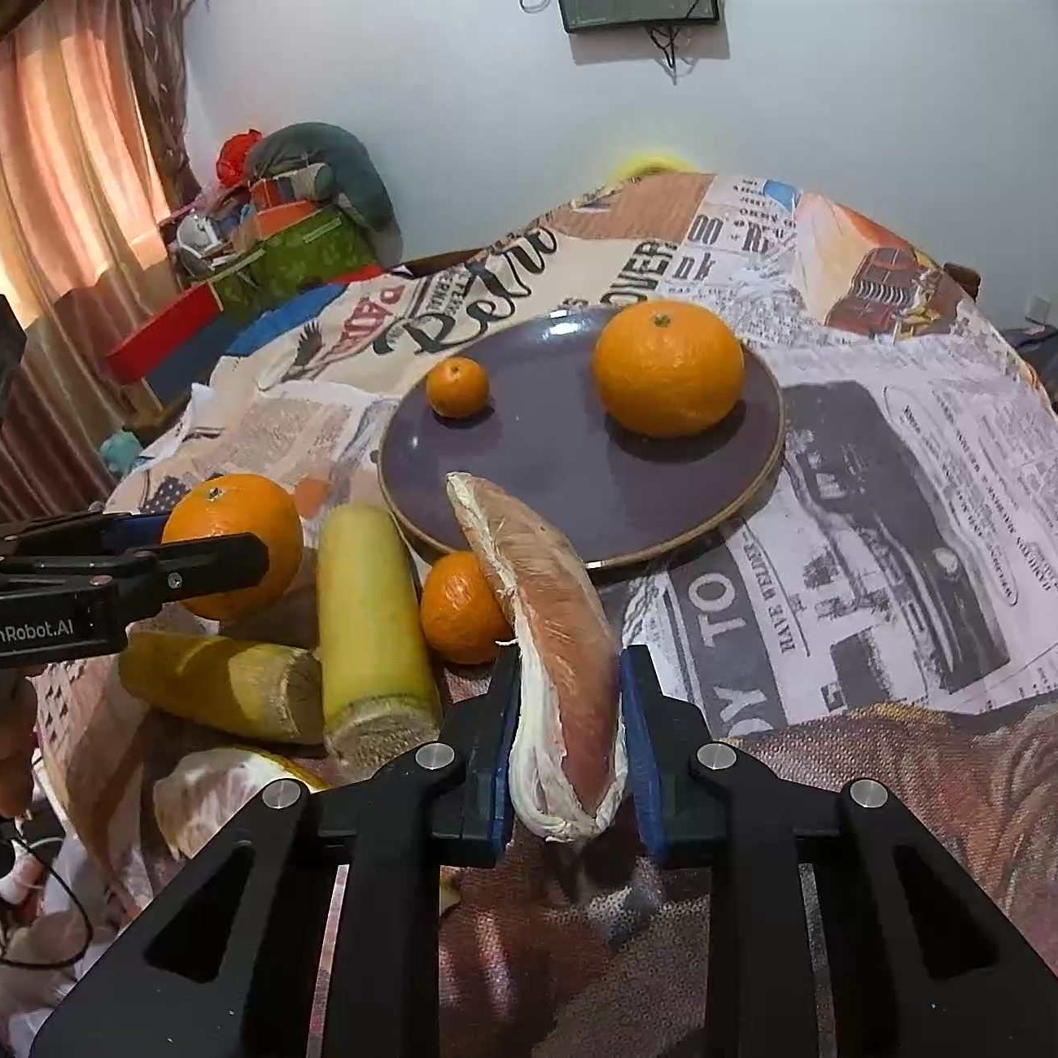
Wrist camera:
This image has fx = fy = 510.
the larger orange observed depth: 0.19m
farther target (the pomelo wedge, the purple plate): the purple plate
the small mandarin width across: 0.03m
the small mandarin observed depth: 0.24m
